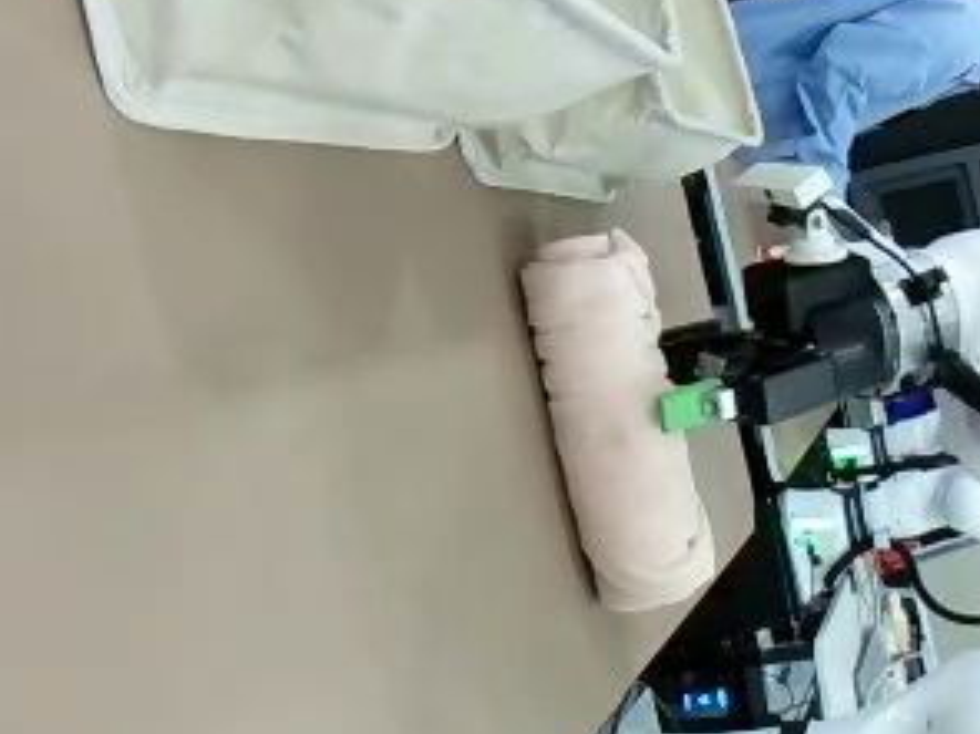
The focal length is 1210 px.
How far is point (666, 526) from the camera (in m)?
0.671
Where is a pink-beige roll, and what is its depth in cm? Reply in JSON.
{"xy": [619, 463], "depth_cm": 66.5}
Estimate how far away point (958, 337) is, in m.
0.703
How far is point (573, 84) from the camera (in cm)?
50.4
